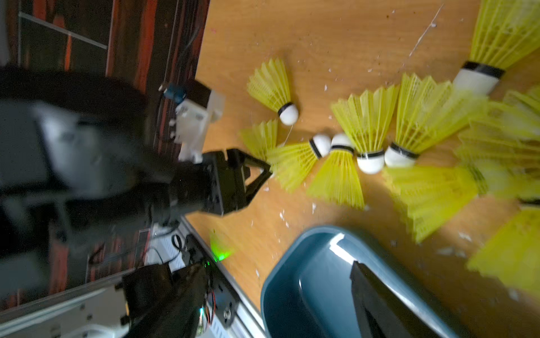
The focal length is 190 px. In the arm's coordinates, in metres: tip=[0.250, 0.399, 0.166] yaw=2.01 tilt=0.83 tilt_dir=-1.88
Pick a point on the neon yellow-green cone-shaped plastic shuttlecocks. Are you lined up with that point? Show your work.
Neon yellow-green cone-shaped plastic shuttlecocks: pixel (339, 175)
Where the gripper would land if lowered vertically: (341, 233)
Error right in the image ≈ -0.016 m
Error up in the image ≈ 0.051 m
Image right, in the arm's axes = (cos(yaw), sin(yaw)) = (cos(2.01), sin(2.01)) = (-0.425, 0.905)
Image up, in the arm's axes = (-sin(yaw), cos(yaw)) = (-0.905, -0.425)
Move = error right × image right + error up × image up = -0.016 × (-0.425, 0.905) + 0.051 × (-0.905, -0.425) = (-0.039, -0.036) m
Target = tip + move = (0.250, 0.399) + (-0.039, -0.036) = (0.211, 0.363) m
Distance to move = √((-0.039)² + (-0.036)²) = 0.053 m
Lined up (within 0.02 m)? 0.053 ≥ 0.02, so no
